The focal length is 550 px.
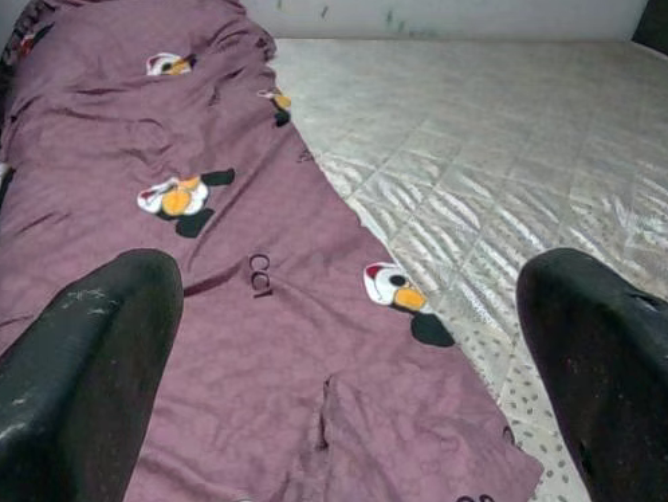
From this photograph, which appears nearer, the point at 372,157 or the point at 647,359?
the point at 647,359

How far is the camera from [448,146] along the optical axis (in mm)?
939

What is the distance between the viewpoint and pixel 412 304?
1.930 feet

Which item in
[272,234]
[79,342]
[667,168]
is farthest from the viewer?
[667,168]

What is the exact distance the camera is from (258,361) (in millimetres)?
499

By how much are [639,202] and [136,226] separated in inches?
29.51

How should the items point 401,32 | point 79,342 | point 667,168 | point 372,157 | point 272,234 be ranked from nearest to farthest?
point 79,342 < point 272,234 < point 372,157 < point 667,168 < point 401,32

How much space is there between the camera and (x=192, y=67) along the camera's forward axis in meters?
0.992

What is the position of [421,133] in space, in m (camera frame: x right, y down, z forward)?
(0.155, -0.208, 0.972)

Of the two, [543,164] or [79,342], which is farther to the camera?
[543,164]

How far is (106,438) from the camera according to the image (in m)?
0.071

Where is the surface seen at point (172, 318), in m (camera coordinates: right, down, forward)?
(-0.030, 0.012, 0.100)

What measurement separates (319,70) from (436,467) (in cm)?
94.7

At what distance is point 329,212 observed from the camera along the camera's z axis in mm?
693

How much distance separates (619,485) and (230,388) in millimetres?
427

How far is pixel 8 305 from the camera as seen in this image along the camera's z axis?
21.04 inches

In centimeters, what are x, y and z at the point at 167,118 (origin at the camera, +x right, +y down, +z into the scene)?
(-25.5, -20.2, 82.6)

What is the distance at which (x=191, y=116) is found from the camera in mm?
828

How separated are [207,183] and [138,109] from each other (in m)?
0.234

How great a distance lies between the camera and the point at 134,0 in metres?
1.061

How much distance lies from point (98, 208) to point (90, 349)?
2.120 ft

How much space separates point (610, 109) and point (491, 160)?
0.467 metres

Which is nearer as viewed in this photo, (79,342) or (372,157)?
(79,342)
